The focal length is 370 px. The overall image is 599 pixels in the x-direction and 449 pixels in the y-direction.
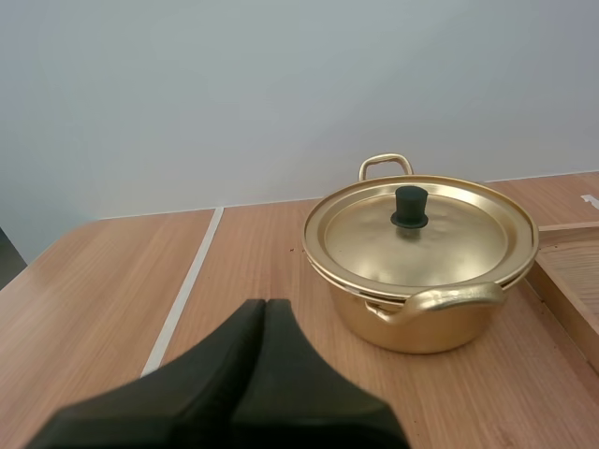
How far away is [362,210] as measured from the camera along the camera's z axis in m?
0.32

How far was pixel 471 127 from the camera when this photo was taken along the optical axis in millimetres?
445

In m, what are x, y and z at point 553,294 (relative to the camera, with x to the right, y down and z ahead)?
(0.191, 0.055, 0.278)

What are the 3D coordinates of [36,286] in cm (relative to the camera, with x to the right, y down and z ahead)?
(-29.9, 7.0, 39.9)

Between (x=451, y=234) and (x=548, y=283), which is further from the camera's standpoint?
(x=548, y=283)

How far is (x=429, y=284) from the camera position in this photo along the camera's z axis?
226 mm

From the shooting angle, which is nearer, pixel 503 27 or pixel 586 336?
pixel 586 336

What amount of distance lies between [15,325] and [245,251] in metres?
0.23

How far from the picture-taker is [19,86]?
426 millimetres

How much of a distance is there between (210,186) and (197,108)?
106mm

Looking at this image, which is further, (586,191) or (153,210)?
(153,210)

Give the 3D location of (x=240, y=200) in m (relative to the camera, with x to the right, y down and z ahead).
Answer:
(-0.092, -0.032, 0.506)

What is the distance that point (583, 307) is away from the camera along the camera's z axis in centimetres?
25.3

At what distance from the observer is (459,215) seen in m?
0.28

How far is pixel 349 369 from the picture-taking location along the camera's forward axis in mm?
262

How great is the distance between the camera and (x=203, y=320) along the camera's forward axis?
0.32 m

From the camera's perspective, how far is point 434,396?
237 millimetres

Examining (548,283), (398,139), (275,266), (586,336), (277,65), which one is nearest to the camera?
(586,336)

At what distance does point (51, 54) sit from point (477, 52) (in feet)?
1.57

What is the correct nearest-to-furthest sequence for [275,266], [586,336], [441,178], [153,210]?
1. [586,336]
2. [441,178]
3. [275,266]
4. [153,210]

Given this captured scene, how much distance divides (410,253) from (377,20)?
0.27 m

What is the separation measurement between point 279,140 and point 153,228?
204 mm

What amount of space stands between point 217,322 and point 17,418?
0.15 m
